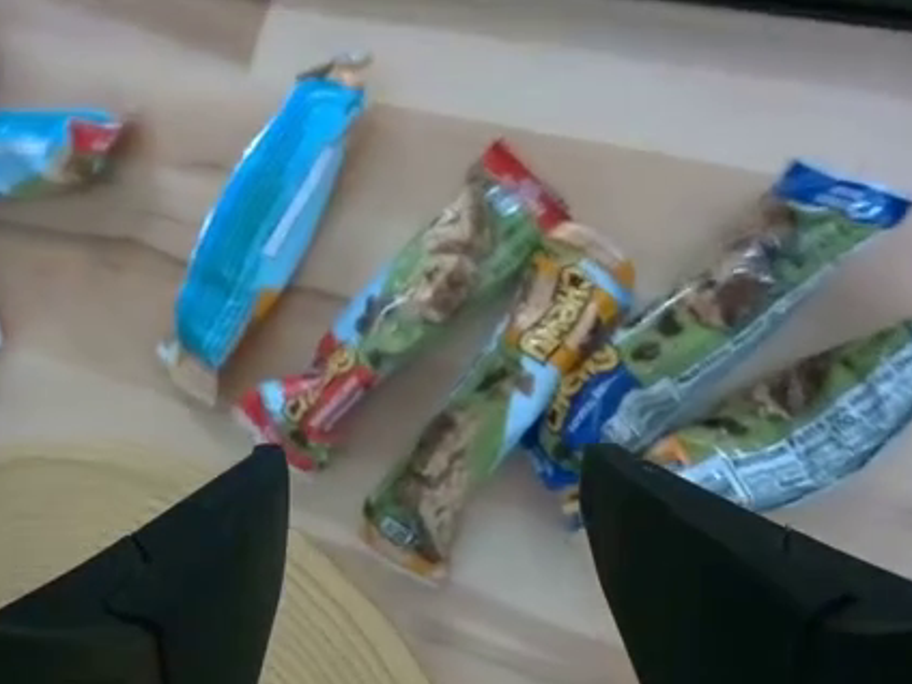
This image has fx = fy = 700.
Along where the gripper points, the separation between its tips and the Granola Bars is 0.110 metres.
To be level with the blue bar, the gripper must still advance 0.154 metres.
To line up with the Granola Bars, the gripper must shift right.
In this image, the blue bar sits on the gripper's left.
